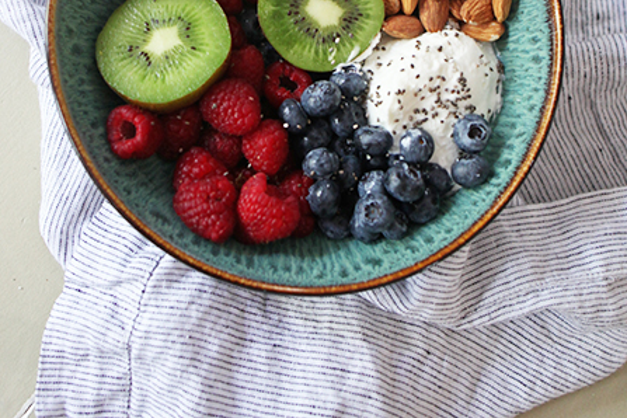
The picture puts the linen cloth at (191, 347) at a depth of 386 millimeters.
